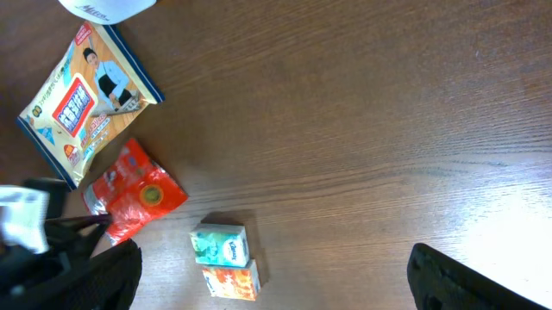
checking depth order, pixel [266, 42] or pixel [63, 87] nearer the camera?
pixel [266, 42]
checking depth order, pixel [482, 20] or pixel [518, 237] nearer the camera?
pixel [482, 20]
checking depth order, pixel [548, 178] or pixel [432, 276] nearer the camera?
pixel [432, 276]
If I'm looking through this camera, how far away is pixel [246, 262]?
~37.3 cm
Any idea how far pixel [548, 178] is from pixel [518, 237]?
~6.8 cm
